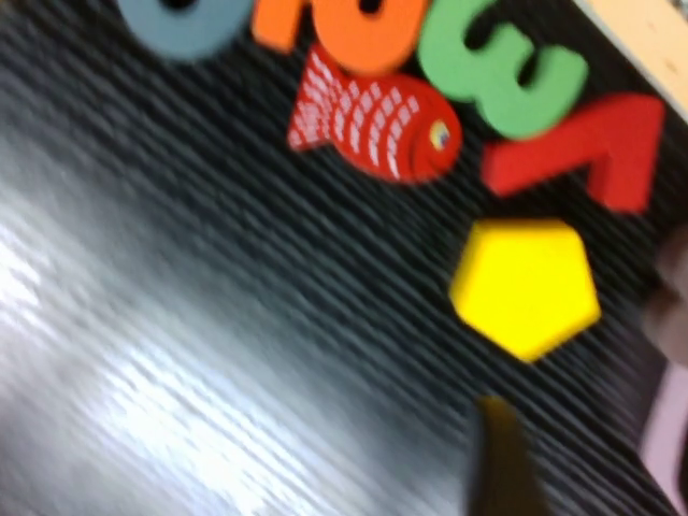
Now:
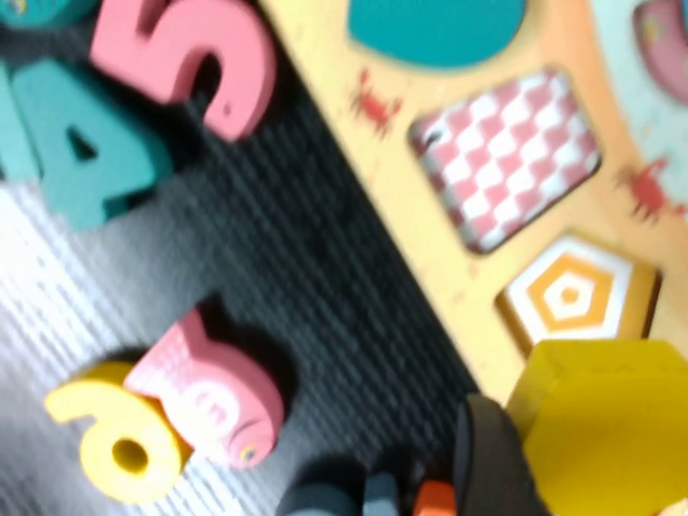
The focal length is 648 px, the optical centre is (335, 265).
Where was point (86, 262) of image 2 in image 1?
out of view
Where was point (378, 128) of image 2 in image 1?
out of view
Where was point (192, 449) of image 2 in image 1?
out of view
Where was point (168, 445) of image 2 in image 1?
out of view
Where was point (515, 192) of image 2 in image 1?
out of view
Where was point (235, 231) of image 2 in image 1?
out of view
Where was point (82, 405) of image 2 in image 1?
out of view
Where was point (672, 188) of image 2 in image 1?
out of view
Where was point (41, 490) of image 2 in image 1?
out of view
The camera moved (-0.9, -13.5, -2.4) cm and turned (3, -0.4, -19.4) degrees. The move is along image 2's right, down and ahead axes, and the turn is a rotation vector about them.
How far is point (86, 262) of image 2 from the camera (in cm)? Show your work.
Match in image 1: out of view, so can't triangulate
Estimated depth ~ 16.6 cm
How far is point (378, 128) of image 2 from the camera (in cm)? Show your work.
Match in image 1: out of view, so can't triangulate
Estimated depth ~ 14.4 cm
